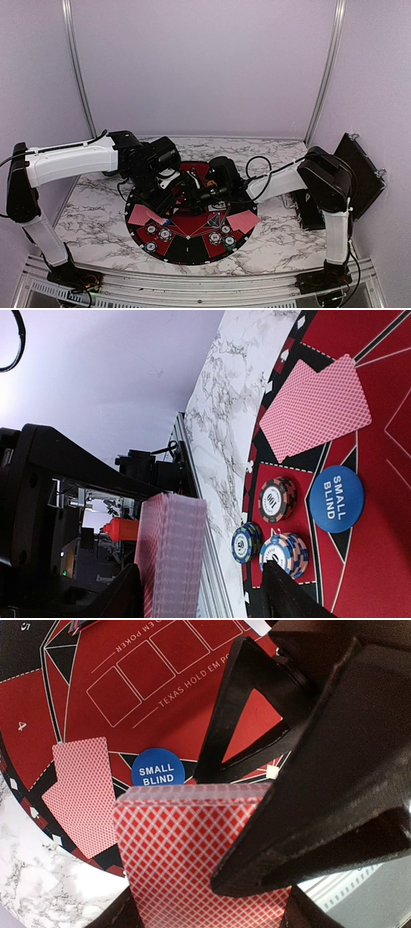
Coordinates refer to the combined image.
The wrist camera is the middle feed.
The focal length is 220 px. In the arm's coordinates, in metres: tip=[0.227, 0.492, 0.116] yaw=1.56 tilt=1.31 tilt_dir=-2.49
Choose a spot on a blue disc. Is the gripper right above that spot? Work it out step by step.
Blue disc: at (336, 498)
Going straight down, the gripper lands at: (332, 554)
Gap right in the image ≈ 0.012 m
Gap up in the image ≈ 0.040 m
Image right, in the arm's axes = (cos(yaw), sin(yaw)) = (cos(1.56), sin(1.56)) = (0.011, 1.000)
Image up, in the arm's axes = (-sin(yaw), cos(yaw)) = (-1.000, 0.011)
Move = gap right × image right + gap up × image up = 0.012 × (0.011, 1.000) + 0.040 × (-1.000, 0.011) = (-0.040, 0.012) m
Goal = tip + move = (0.227, 0.492) + (-0.040, 0.012) = (0.187, 0.504) m
Distance to move = √((-0.040)² + 0.012²) = 0.042 m
Lined up (within 0.02 m)? 0.042 ≥ 0.02, so no
